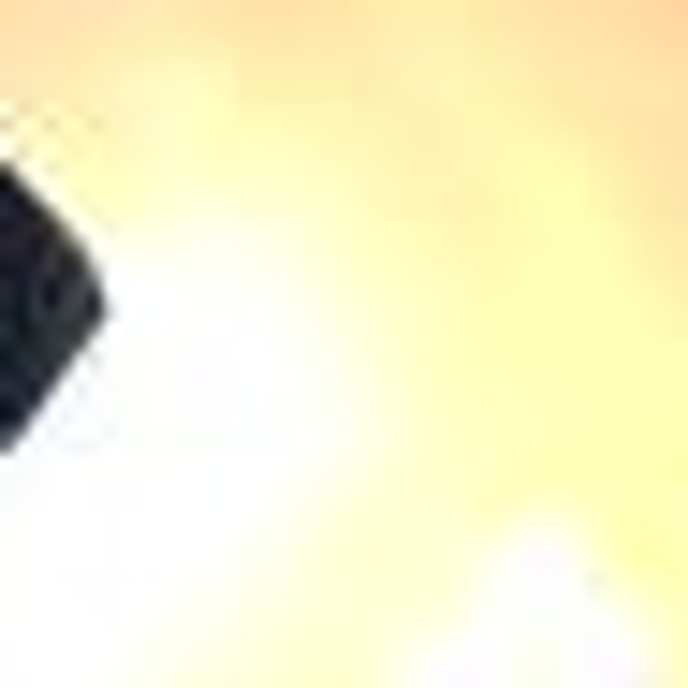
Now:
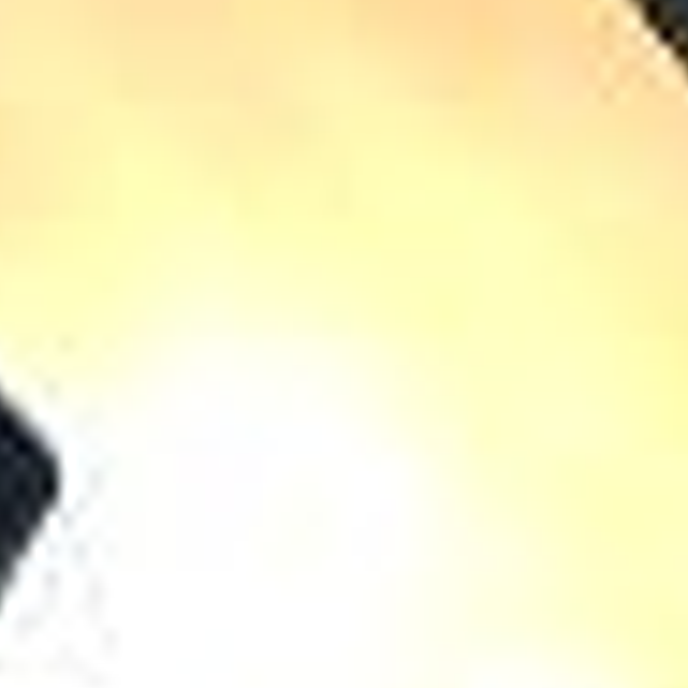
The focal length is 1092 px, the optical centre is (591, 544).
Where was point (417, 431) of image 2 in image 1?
[410, 282]
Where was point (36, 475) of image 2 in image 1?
[66, 301]
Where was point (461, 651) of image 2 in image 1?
[450, 523]
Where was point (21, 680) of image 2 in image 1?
out of view
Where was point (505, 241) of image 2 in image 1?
[505, 84]
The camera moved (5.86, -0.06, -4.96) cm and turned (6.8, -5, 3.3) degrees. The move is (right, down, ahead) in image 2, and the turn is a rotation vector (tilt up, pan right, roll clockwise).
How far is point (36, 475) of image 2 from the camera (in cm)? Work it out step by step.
In image 1: (66, 301)
Lens distortion: too large to triangulate
Estimated depth ≈ 28.9 cm
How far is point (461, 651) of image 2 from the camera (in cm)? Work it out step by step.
In image 1: (450, 523)
Lens distortion: small
Corrected for the turn = (450, 523) rotated by (-6.8, 5, -3.3) degrees = (548, 658)
Disparity in x = 548 − 461 = 87 px
Pixels from centre = 548 − 591 = -43 px
Depth = (focal length × move right − pixels from centre × move ahead) ÷ disparity = (1092 × 5.86 − (-43) × (-4.96)) ÷ 87 = (6399.12 − 213.28) ÷ 87 = 6185.84 ÷ 87 = 71.1 cm
